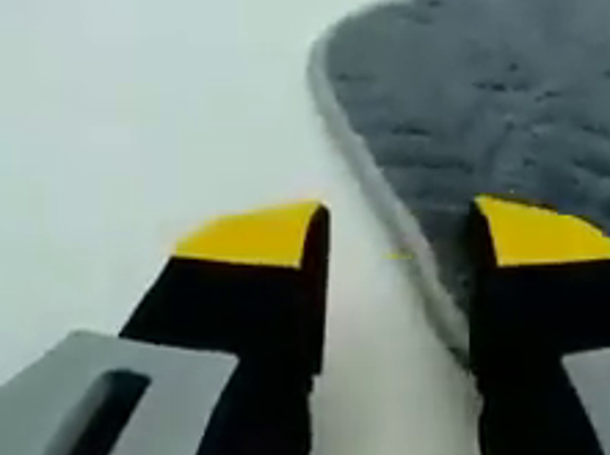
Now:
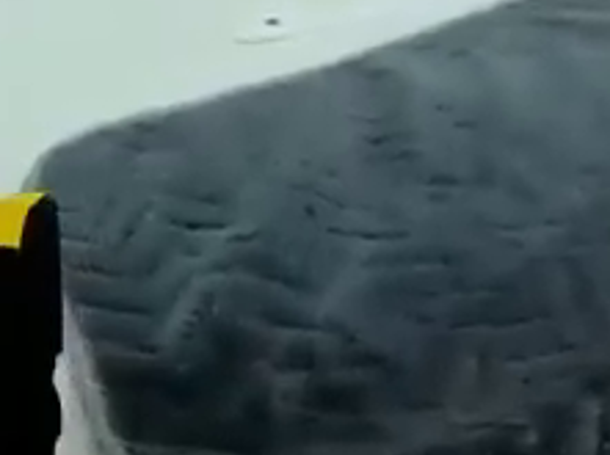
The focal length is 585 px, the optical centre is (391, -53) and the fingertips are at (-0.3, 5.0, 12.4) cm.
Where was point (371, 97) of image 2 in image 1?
out of view
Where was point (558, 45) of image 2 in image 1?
out of view
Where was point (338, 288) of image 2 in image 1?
out of view
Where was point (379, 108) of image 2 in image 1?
out of view
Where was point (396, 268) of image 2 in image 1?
out of view
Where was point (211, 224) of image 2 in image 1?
[516, 86]
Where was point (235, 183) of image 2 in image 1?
[532, 49]
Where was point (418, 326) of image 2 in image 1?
out of view
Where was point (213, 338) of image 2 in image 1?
[539, 187]
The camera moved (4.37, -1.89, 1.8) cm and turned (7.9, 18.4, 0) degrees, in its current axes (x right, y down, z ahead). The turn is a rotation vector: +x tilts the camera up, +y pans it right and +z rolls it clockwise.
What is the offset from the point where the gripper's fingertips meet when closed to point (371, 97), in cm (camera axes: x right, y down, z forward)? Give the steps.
Match in image 1: out of view, so can't triangulate
Depth by eye ≈ 28.2 cm
Right of the camera ≈ -1.0 cm
Down from the camera ≈ 7.4 cm
From the fingertips = (right, down, depth) - fingertips = (-1.0, 7.4, 28.2) - (-0.3, 5.0, 12.4) = (-0.7, 2.4, 15.8) cm
Is that point where the fingertips would close? no
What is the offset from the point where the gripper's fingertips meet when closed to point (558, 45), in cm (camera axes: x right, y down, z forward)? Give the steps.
Match in image 1: out of view, so can't triangulate
Depth by eye ≈ 35.6 cm
Right of the camera ≈ 10.6 cm
Down from the camera ≈ 6.2 cm
From the fingertips = (right, down, depth) - fingertips = (10.6, 6.2, 35.6) - (-0.3, 5.0, 12.4) = (10.9, 1.2, 23.2) cm
Is that point where the fingertips would close? no
